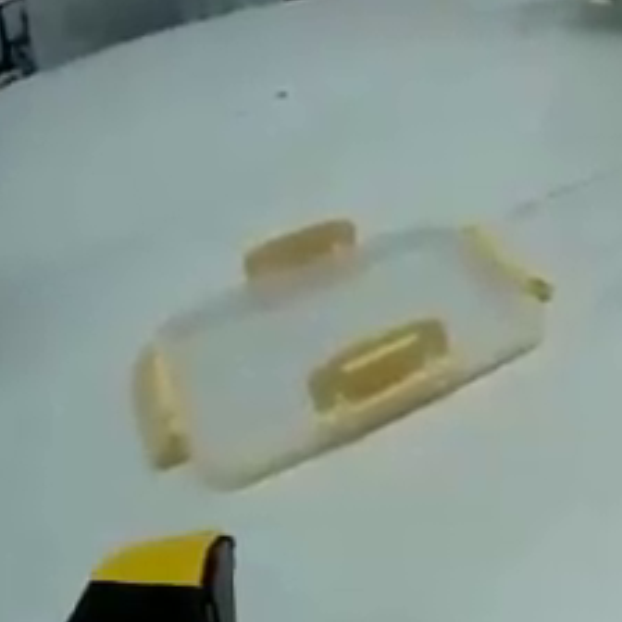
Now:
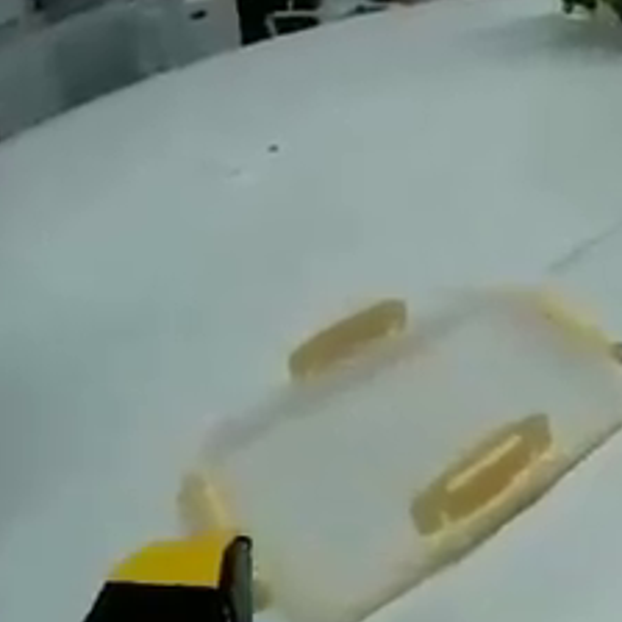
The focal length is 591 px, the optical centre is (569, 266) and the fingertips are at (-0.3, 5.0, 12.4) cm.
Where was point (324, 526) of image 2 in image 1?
[247, 401]
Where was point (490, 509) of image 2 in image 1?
[385, 398]
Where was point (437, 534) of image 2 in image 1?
[332, 413]
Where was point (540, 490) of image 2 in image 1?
[435, 392]
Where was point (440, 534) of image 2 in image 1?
[335, 413]
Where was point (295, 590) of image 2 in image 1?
[210, 450]
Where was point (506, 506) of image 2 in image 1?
[403, 400]
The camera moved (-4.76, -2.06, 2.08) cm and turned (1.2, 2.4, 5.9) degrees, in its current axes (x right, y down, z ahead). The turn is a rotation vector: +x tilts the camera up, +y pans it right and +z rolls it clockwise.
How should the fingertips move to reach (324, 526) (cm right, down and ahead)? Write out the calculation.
Match in image 1: (247, 401)
Lens distortion: too large to triangulate
Estimated depth ≈ 19.3 cm
Right of the camera ≈ -9.2 cm
Down from the camera ≈ 9.8 cm
Offset = (right, down, depth) - fingertips = (-9.2, 9.8, 19.3) - (-0.3, 5.0, 12.4) = (-8.9, 4.8, 6.9) cm
Would closing now pinch that exact spot? no
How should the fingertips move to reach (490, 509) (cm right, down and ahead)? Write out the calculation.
Match in image 1: (385, 398)
Lens distortion: large, but it has little effect on this depth
With the camera's turn undone = (385, 398) rotated by (-1.2, -2.4, -5.9) degrees = (372, 433)
Parallax in x = 372 - 490 = -118 px
Pixels from centre = 372 - 569 = -197 px
Depth = (focal length * move right - pixels from centre * move ahead) / parallax = (591 * (-4.76) - (-197) * 2.08) / (-118) = (-2813.16 - (-409.76)) / (-118) = -2403.4 / (-118) = 20.4 cm
Right of the camera ≈ -2.9 cm
Down from the camera ≈ 9.0 cm
Offset = (right, down, depth) - fingertips = (-2.9, 9.0, 20.4) - (-0.3, 5.0, 12.4) = (-2.6, 4.0, 8.0) cm
Would closing now pinch that exact spot? no
